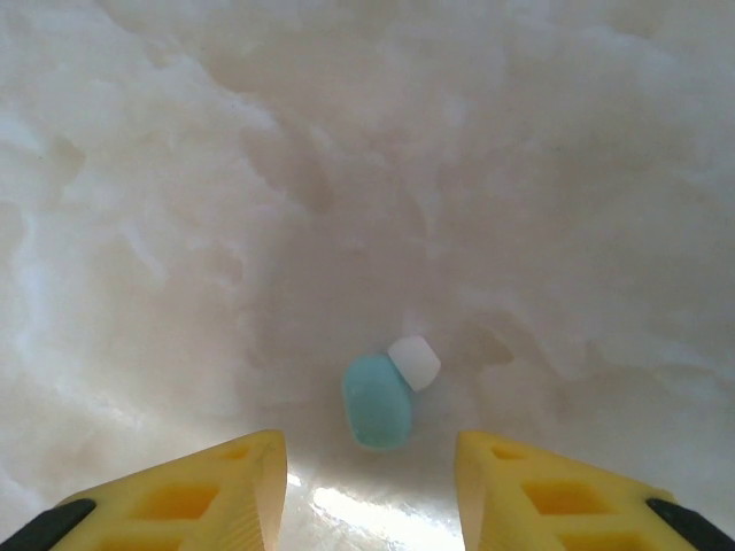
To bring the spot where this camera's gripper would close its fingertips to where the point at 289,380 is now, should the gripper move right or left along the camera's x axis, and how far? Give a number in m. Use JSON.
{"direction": "left", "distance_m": 0.020}

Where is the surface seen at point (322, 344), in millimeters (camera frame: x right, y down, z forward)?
(-11, 16, 112)

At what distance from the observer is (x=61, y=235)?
0.402 ft

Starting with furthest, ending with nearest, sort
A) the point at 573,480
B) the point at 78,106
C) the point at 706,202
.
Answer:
the point at 78,106
the point at 706,202
the point at 573,480

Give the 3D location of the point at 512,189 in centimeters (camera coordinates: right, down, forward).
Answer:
(3.4, -2.1, 10.4)

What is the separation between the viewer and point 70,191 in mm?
122

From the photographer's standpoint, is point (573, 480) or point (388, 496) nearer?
point (573, 480)

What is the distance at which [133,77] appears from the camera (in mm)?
118

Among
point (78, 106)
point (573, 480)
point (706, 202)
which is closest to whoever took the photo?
point (573, 480)

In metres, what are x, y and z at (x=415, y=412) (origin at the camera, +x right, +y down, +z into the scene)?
(0.011, 0.032, 0.109)

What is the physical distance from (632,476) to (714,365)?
0.03m

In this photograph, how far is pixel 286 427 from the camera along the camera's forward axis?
11.4cm

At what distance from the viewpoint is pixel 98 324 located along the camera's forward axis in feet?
0.40

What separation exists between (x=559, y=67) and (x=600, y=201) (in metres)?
0.03

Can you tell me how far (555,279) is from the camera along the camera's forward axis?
104 millimetres

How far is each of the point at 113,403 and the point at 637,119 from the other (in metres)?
0.15

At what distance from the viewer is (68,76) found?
0.12 metres

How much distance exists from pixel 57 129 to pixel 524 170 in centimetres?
12.3

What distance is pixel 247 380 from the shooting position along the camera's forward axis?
115 mm

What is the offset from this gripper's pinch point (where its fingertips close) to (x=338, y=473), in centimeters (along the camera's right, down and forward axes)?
(-0.8, 1.3, 1.9)

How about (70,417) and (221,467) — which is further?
(70,417)

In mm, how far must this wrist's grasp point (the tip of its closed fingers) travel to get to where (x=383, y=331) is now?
28

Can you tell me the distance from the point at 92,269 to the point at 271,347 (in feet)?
0.18

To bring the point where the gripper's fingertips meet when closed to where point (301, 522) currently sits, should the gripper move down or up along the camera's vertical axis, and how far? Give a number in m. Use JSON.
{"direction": "down", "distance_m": 0.027}

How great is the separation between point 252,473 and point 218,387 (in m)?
0.05

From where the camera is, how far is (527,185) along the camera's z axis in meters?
0.10

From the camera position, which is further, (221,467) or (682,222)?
(682,222)
